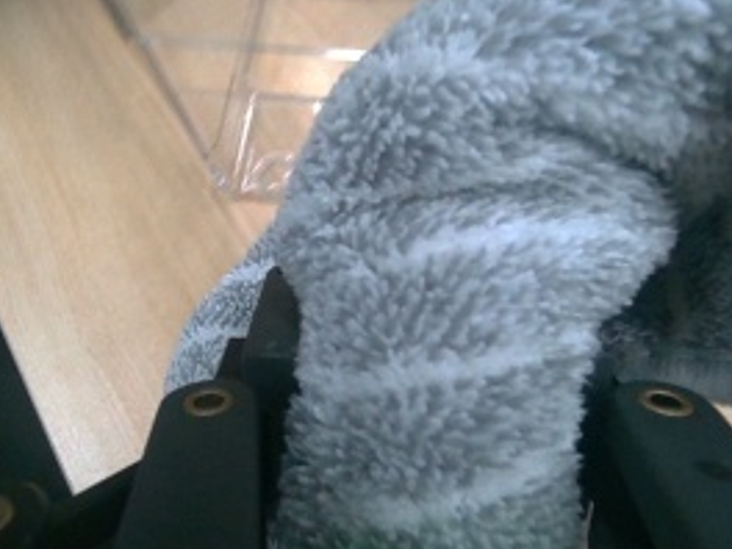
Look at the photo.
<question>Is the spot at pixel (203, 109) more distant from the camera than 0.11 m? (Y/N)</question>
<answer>Y.</answer>
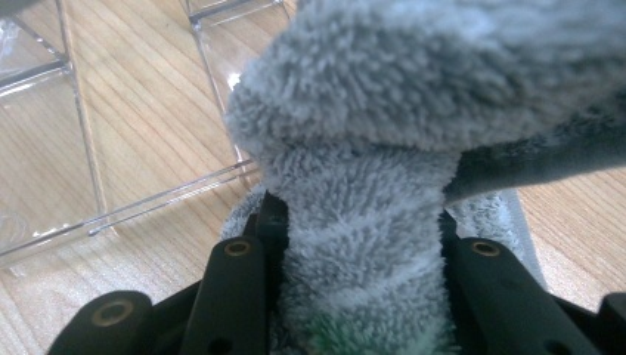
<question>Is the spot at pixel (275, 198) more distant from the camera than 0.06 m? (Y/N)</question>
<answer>Y.</answer>
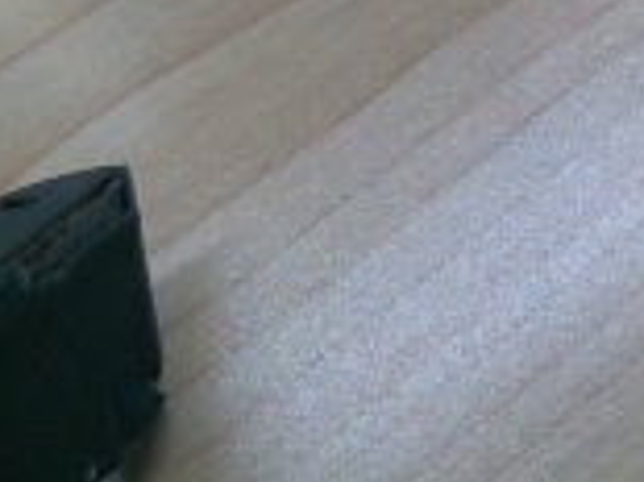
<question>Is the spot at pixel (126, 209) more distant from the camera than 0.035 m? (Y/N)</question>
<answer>Y.</answer>
